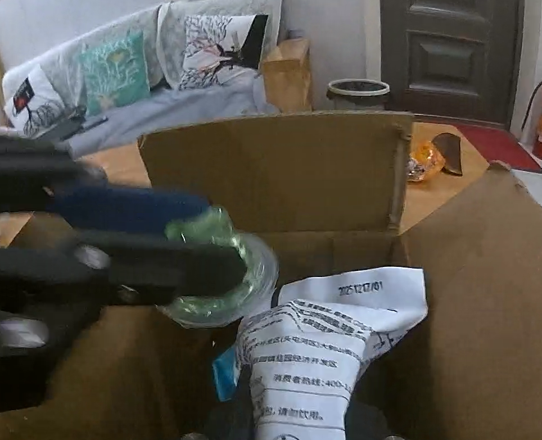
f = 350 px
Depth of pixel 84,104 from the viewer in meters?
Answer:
About 1.646 m
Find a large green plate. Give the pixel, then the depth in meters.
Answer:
I'd need a view that shows the large green plate, and this one doesn't.
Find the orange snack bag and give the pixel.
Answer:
427,166
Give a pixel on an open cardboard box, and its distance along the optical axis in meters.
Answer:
278,177, 0.175 m
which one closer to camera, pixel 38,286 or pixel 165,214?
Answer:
Pixel 38,286
